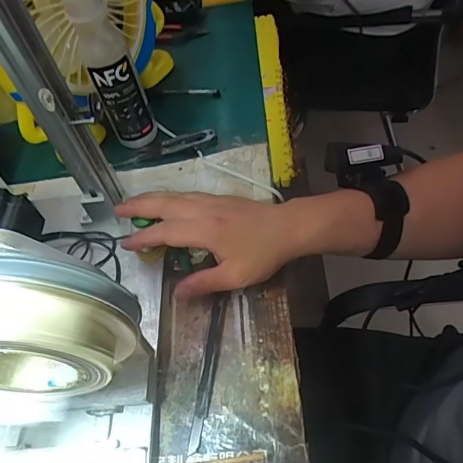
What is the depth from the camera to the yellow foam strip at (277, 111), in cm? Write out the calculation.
Edges: (265, 15), (285, 187)
Physical size across the line of sight ≈ 22.8 cm
Apparent size = √((285 − 265)² + (187 − 15)²) = 173 px
Focal length ≈ 430 px
Depth = focal length × physical size / apparent size = 430 × 22.8 / 173 = 56.7 cm
